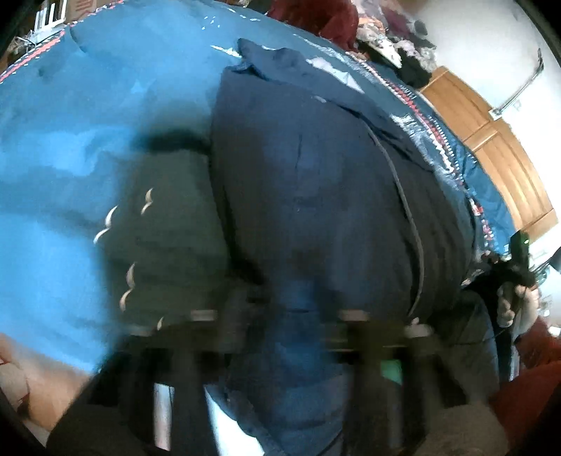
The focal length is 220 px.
Input: whats closer to the camera point 382,161 or the dark navy garment at 315,182
Output: The dark navy garment at 315,182 is in front.
Input: From where the camera stands, is point 316,73 or point 170,200 closer?
Output: Pretty sure it's point 170,200.
Input: More than 330mm between the camera and point 257,147? (Y/N)
Output: N.
Input: How far is point 277,260 to the dark navy garment at 315,182?
Output: My estimate is 84mm.
Input: What is the depth value of point 271,55?
Output: 310mm from the camera.
